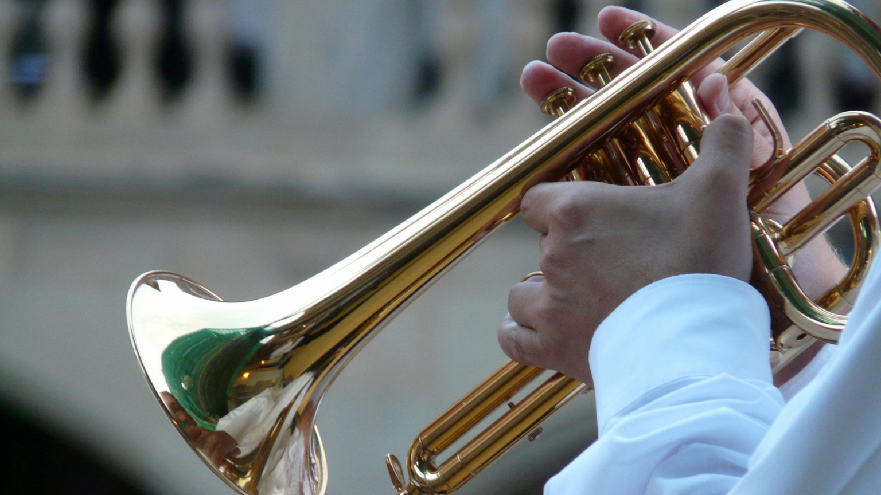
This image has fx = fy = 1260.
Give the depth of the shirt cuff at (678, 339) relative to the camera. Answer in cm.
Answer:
The distance from the camera to the shirt cuff at (678, 339) comes out to 50.7cm.
